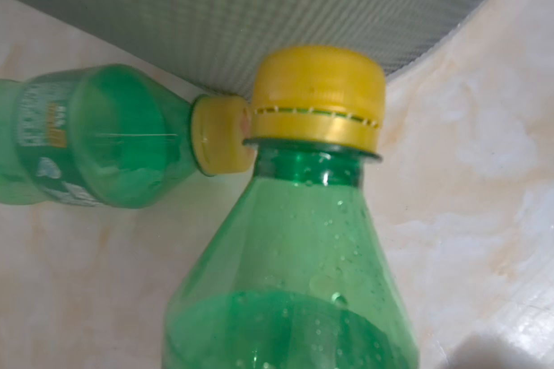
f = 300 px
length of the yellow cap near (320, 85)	1in
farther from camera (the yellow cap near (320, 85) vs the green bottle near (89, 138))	The green bottle
